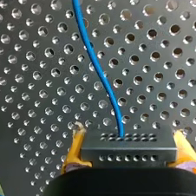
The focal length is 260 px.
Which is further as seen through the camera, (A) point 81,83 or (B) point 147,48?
(A) point 81,83

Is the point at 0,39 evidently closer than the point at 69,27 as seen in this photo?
No

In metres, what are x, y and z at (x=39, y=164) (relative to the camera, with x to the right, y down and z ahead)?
(-0.069, 0.079, 0.316)

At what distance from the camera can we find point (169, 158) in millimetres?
108

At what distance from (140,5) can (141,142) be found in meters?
0.153

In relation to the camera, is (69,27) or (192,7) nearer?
(192,7)

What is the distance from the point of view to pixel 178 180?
77 mm

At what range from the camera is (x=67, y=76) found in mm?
266

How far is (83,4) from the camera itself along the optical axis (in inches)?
9.33

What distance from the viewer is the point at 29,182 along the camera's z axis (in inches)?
13.00

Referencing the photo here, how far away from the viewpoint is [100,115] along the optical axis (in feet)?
0.896

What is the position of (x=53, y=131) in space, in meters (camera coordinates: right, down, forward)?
(-0.049, 0.037, 0.294)

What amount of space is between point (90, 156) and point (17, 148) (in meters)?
0.227

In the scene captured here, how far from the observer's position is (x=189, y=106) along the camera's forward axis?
24.7cm

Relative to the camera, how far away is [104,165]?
110 mm

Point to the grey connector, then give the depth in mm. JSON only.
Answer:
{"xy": [130, 158], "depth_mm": 108}

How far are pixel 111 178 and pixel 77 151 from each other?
0.037 metres
